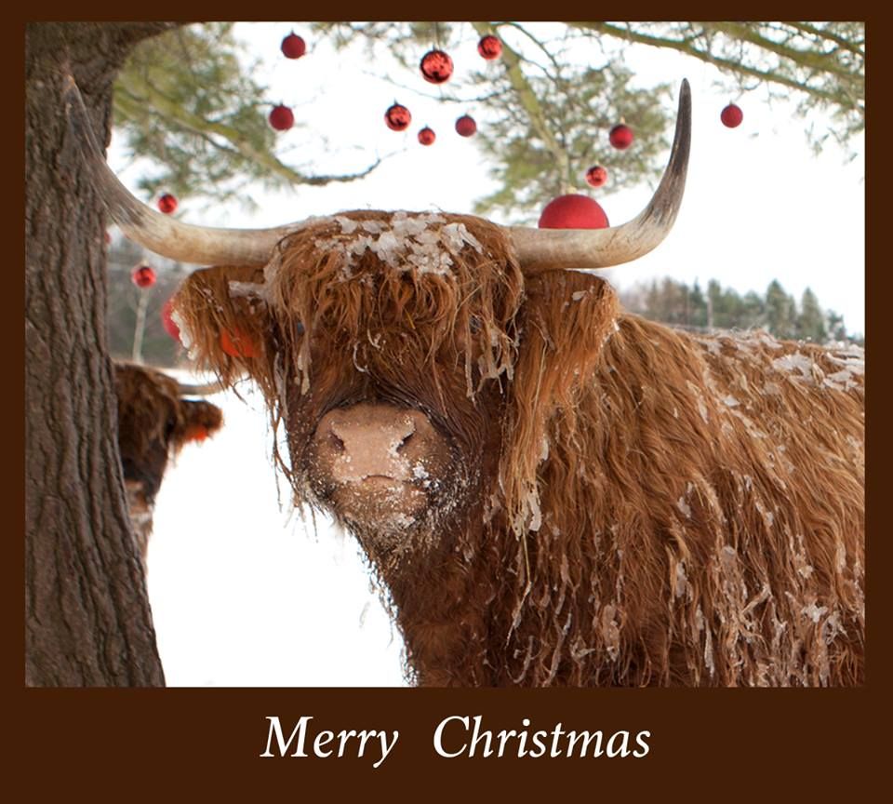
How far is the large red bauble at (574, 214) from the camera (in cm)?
236.5
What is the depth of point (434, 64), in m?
2.367
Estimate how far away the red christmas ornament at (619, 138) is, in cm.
282.8
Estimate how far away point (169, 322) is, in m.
2.606
